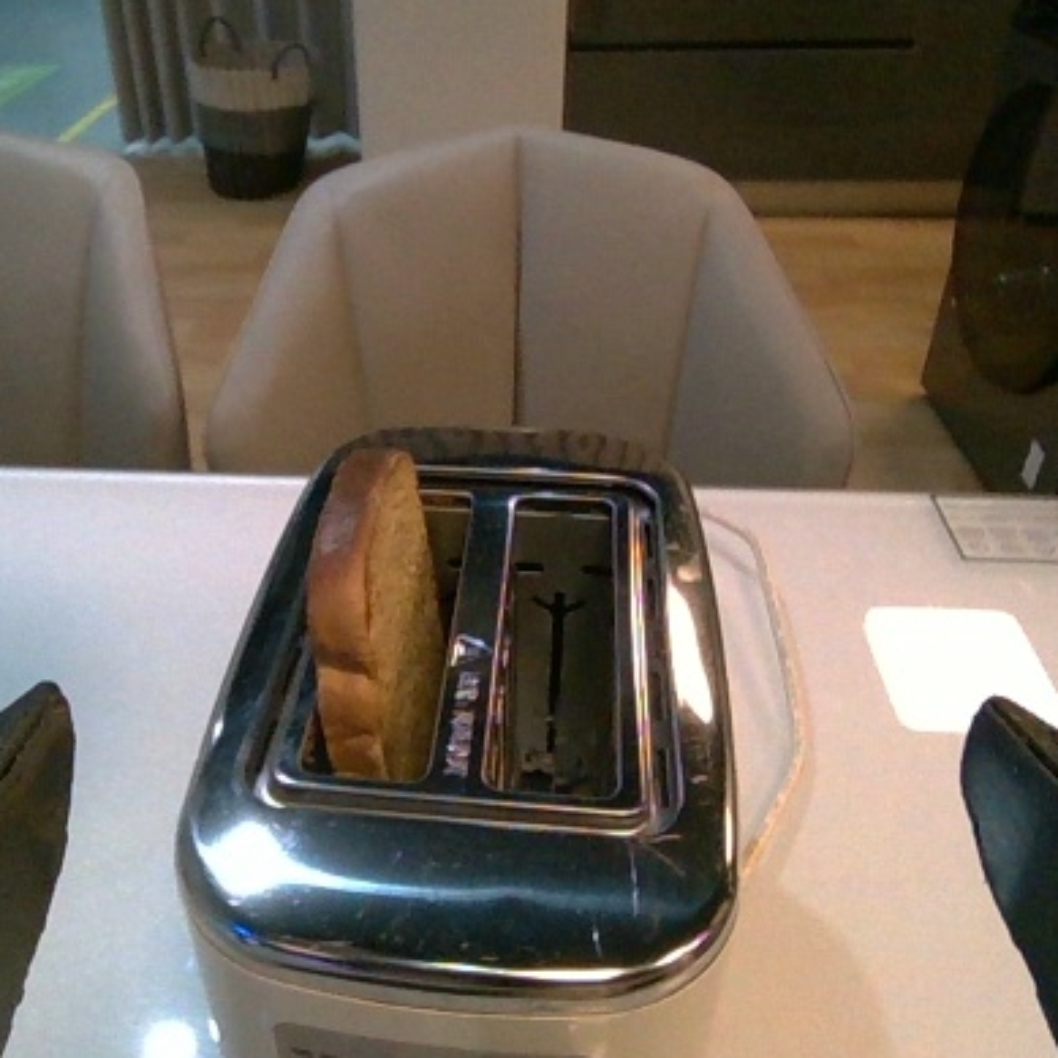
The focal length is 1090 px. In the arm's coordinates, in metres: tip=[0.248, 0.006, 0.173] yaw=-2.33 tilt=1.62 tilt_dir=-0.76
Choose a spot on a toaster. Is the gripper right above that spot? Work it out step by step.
Toaster: pixel (471, 776)
Spot straight below the gripper: below the image
Error right in the image ≈ 0.001 m
Error up in the image ≈ 0.156 m
Image right, in the arm's axes = (cos(yaw), sin(yaw)) = (cos(-2.33), sin(-2.33)) = (-0.688, -0.725)
Image up, in the arm's axes = (-sin(yaw), cos(yaw)) = (0.725, -0.688)
Move = error right * image right + error up * image up = 0.001 * (-0.688, -0.725) + 0.156 * (0.725, -0.688) = (0.112, -0.108) m
Target = tip + move = (0.248, 0.006) + (0.112, -0.108) = (0.360, -0.102) m
Distance to move = sqrt(0.112^2 + (-0.108)^2) = 0.156 m
Lined up (within 0.02 m)? 0.156 >= 0.02, so no
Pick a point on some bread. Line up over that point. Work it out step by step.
Bread: pixel (371, 610)
Spot straight below the gripper: below the image
Error right in the image ≈ -0.028 m
Error up in the image ≈ 0.198 m
Image right, in the arm's axes = (cos(yaw), sin(yaw)) = (cos(-2.33), sin(-2.33)) = (-0.688, -0.725)
Image up, in the arm's axes = (-sin(yaw), cos(yaw)) = (0.725, -0.688)
Move = error right * image right + error up * image up = -0.028 * (-0.688, -0.725) + 0.198 * (0.725, -0.688) = (0.163, -0.116) m
Target = tip + move = (0.248, 0.006) + (0.163, -0.116) = (0.411, -0.110) m
Distance to move = sqrt(0.163^2 + (-0.116)^2) = 0.200 m
Lined up before the move (within 0.02 m)? 0.200 >= 0.02, so no
